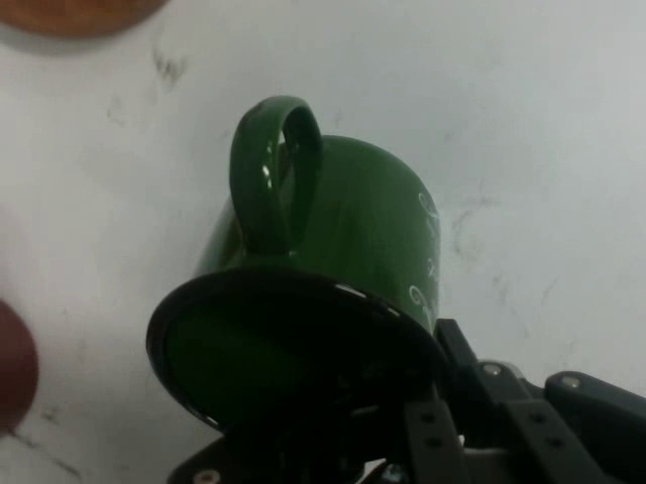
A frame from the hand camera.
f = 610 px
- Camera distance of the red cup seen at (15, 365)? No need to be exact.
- Approx. 0.32 meters.
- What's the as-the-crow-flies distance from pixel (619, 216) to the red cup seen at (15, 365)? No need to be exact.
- Approx. 0.31 meters.
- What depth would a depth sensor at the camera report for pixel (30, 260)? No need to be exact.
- Approx. 0.32 meters.
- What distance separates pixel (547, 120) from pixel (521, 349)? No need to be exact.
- Approx. 0.11 meters.
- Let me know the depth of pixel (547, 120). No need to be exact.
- Approx. 0.29 meters.
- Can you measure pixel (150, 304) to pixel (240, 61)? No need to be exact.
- Approx. 0.13 meters.
